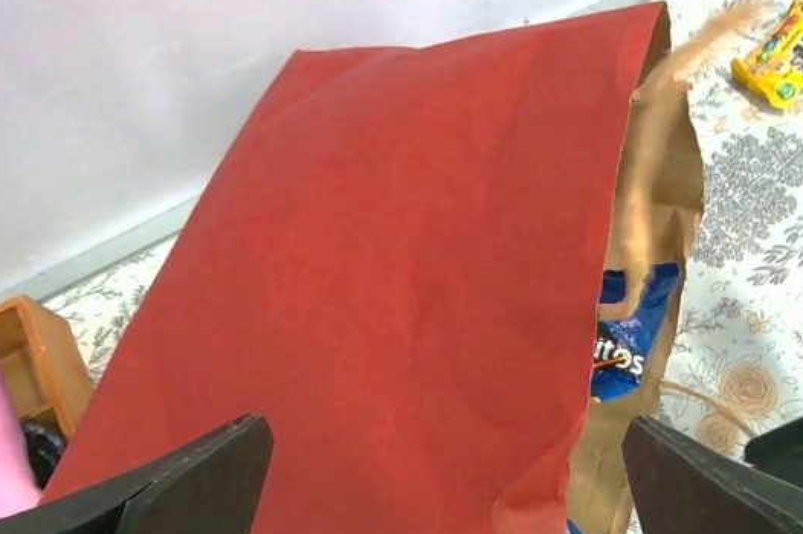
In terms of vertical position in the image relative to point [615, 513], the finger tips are further up.
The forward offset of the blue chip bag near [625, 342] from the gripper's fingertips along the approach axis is 0.131 metres.
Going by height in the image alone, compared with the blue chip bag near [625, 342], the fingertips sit lower.
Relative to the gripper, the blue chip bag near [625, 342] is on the right.
